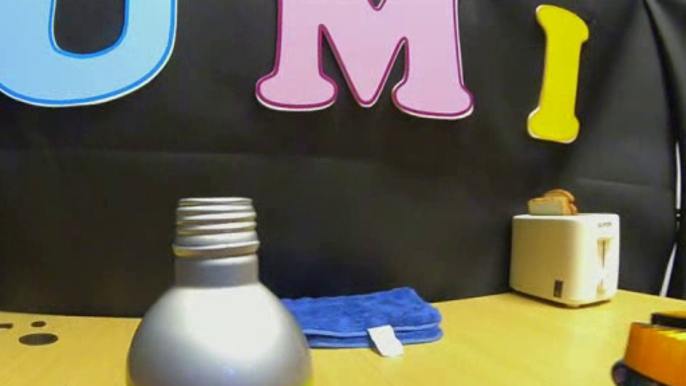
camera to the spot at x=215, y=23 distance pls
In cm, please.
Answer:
52.7cm.
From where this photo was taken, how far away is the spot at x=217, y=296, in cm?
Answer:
12.6cm.
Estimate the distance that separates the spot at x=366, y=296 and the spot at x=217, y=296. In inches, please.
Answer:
22.2in.
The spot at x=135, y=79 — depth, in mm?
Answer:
495mm.
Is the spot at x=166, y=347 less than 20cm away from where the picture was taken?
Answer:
Yes.
